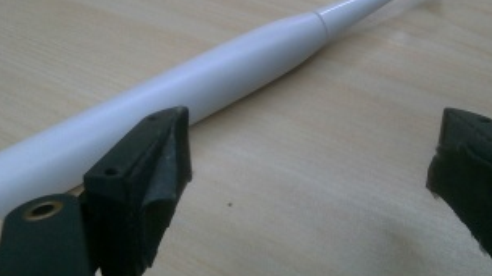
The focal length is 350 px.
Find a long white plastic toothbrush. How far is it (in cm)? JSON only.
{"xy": [39, 168], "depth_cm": 13.7}
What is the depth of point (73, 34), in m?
0.195
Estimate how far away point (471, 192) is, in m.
0.082
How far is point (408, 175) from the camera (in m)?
0.137
